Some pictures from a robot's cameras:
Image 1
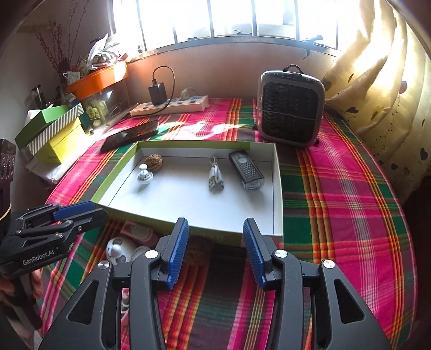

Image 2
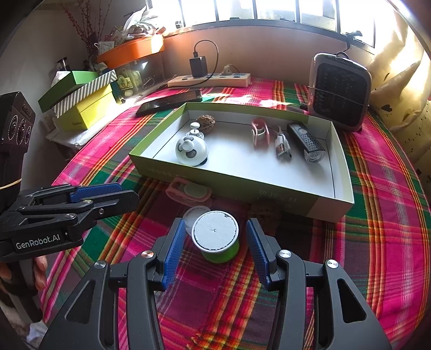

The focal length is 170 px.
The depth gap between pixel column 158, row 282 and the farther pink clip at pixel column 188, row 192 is 3.4 inches.
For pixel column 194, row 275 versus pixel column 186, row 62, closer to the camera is pixel column 194, row 275.
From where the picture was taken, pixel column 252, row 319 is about 3.5 inches away.
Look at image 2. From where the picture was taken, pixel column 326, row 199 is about 4.4 inches away.
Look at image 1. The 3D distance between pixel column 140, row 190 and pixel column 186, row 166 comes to 3.2 inches.
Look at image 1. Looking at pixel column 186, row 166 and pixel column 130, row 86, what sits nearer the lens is pixel column 186, row 166.
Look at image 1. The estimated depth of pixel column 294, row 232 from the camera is 6.6 inches.
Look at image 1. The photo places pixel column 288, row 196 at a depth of 8.1 inches.
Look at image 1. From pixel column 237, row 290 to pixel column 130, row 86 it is 30.4 inches.
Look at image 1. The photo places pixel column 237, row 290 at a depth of 5.3 inches.
